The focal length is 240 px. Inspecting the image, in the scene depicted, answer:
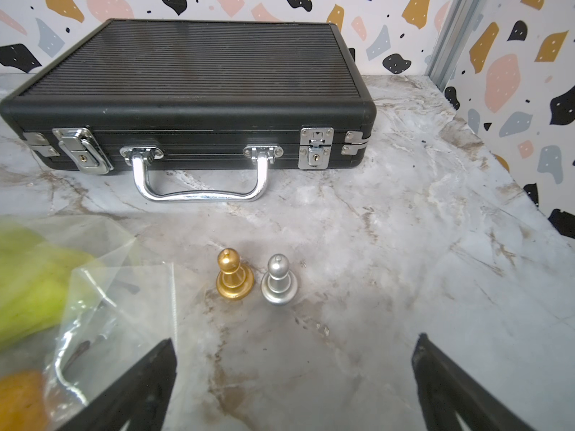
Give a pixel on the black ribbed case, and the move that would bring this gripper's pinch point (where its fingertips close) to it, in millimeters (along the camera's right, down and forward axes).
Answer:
(186, 75), offset (-92, -164, 118)

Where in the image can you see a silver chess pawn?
(278, 281)

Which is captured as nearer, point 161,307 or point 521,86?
point 161,307

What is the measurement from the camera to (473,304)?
161mm

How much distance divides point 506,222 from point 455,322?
0.363ft

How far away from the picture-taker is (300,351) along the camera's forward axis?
0.476 feet

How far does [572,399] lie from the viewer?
13.0cm

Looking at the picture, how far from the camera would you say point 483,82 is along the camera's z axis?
0.323m

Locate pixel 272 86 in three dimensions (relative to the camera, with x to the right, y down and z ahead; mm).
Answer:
(-12, -102, 205)

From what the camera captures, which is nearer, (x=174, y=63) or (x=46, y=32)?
(x=174, y=63)

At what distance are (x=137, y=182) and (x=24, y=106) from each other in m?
0.089

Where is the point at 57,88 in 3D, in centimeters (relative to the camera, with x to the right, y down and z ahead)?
(-18.1, -9.3, 19.6)

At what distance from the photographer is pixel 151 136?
0.656ft

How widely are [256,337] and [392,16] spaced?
0.440 meters

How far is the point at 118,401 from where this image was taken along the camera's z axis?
0.068 meters

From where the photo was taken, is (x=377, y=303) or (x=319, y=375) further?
(x=377, y=303)

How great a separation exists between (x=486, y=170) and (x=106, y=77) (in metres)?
0.366

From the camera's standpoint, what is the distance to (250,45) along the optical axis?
10.08 inches

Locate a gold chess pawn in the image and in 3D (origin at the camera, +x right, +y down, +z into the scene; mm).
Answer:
(235, 276), at (-32, 35, 152)

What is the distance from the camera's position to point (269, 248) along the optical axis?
18.6 centimetres
